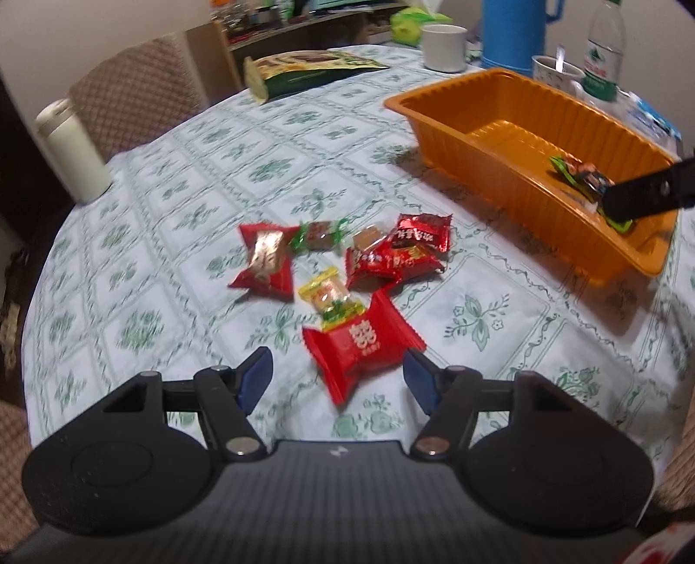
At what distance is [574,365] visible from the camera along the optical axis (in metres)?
0.162

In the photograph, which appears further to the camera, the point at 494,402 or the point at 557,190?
the point at 557,190

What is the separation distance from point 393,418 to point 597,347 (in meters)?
0.149

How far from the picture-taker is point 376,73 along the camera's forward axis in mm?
497

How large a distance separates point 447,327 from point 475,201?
12.8 centimetres

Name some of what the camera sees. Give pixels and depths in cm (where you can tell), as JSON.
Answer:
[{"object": "yellow sweet", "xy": [329, 299], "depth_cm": 21.6}, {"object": "green-wrapped sweet", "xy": [319, 234], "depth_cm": 24.8}, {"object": "red-and-gold packet", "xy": [265, 256], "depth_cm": 22.5}, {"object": "big red packet", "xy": [362, 344], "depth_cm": 17.5}, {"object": "orange tray", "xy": [486, 143]}]

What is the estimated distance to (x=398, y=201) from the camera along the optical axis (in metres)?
0.276

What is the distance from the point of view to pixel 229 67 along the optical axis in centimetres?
84.4

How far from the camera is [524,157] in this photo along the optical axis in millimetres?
293

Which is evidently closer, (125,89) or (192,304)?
(192,304)

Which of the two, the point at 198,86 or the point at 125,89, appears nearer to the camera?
the point at 125,89

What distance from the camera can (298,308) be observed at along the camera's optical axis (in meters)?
0.226

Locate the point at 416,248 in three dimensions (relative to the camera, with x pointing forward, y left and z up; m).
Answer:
(0.220, -0.054, 0.018)

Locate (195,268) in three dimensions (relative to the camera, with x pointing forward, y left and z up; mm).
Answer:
(268, 126, 5)

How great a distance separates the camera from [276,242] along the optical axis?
0.753 feet

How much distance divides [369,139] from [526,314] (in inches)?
10.11

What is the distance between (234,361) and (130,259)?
0.191m

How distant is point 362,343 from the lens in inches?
6.89
